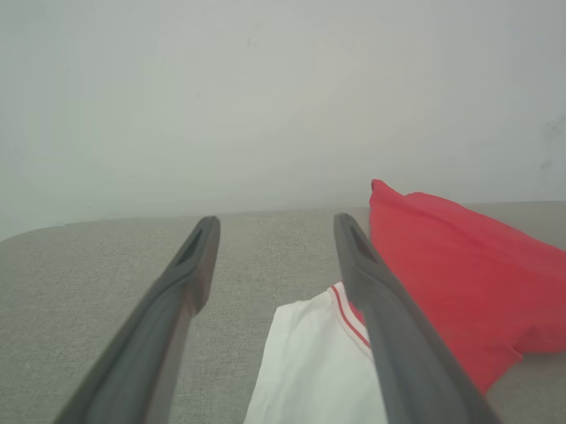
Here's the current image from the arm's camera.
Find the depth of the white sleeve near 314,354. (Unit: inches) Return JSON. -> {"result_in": 9.3}
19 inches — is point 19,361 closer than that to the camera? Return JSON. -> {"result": true}
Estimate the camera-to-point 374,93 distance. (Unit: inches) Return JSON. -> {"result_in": 22.6}
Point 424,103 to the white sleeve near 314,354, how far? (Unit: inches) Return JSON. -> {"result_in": 22.5}
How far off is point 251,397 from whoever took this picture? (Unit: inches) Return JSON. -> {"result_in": 8.3}
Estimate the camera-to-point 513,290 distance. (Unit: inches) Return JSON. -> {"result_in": 11.2}
